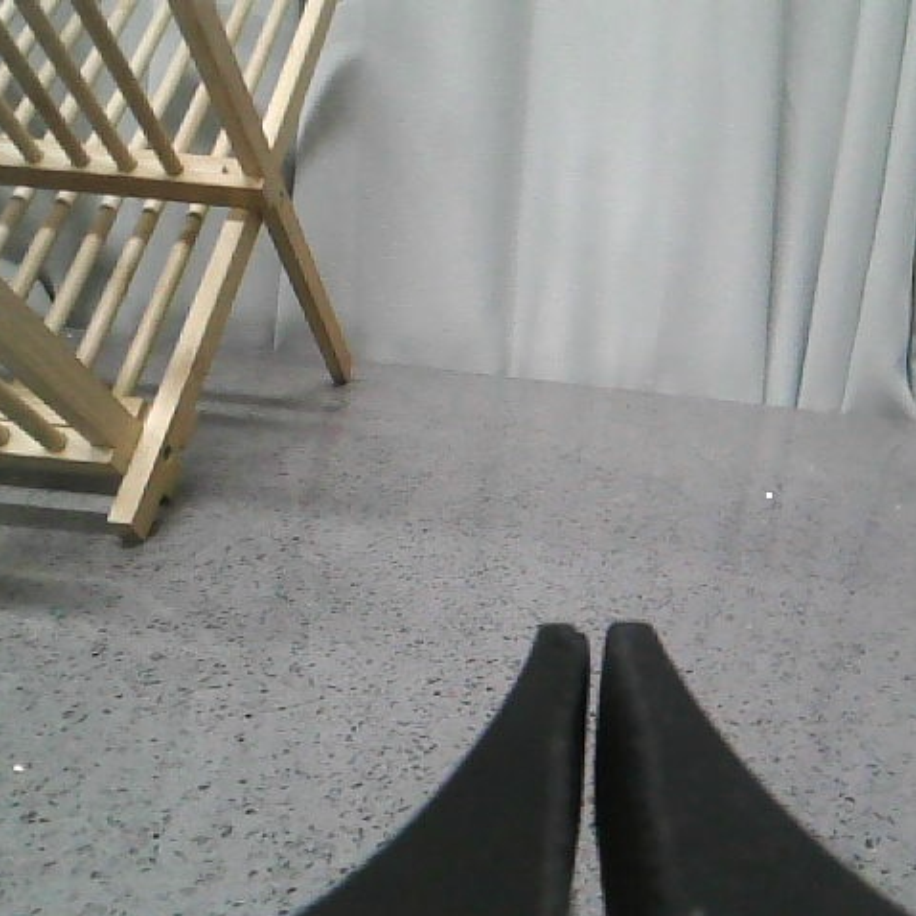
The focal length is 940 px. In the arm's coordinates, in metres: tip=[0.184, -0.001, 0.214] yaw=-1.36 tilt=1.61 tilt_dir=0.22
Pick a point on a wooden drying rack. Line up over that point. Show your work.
Wooden drying rack: pixel (66, 420)
Spot straight below the gripper: below the picture
Gap right in the picture: about -0.192 m
Gap up in the picture: about 0.242 m
Picture right, in the arm's axes = (cos(yaw), sin(yaw)) = (cos(-1.36), sin(-1.36)) = (0.209, -0.978)
Picture up, in the arm's axes = (-sin(yaw), cos(yaw)) = (0.978, 0.209)
Move = gap right * picture right + gap up * picture up = -0.192 * (0.209, -0.978) + 0.242 * (0.978, 0.209) = (0.197, 0.238) m
Target = tip + move = (0.184, -0.001) + (0.197, 0.238) = (0.381, 0.237) m
Distance to move = sqrt(0.197^2 + 0.238^2) = 0.309 m
Lined up before moving (within 0.02 m)? 0.309 >= 0.02, so no
